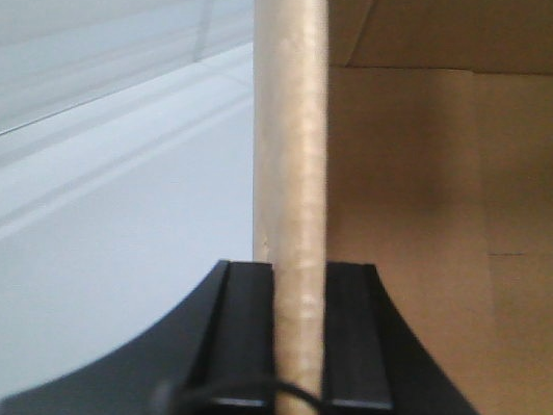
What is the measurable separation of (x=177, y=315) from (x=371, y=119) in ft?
0.900

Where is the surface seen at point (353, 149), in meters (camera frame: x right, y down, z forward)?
(0.051, -0.039, 0.338)

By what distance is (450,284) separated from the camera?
33.2 centimetres

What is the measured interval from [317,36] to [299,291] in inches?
2.02

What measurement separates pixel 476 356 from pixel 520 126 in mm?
160

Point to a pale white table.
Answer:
(98, 229)

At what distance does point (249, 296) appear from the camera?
0.100m

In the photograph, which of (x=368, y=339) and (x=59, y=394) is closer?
(x=59, y=394)

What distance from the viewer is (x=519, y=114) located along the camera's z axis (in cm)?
35.8

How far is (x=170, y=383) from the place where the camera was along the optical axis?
0.233 ft

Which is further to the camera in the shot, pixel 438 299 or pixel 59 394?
pixel 438 299

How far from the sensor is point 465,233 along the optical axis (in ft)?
1.114

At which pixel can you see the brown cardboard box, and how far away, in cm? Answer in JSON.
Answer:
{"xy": [440, 199], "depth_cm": 34.3}

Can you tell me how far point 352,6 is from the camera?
28.4 cm

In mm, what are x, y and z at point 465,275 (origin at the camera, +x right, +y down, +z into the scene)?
(122, 44, 334)

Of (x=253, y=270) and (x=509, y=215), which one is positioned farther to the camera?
(x=509, y=215)

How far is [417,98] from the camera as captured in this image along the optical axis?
1.151ft

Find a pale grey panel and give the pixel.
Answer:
(87, 42)

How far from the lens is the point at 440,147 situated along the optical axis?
0.352m

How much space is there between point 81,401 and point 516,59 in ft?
1.156
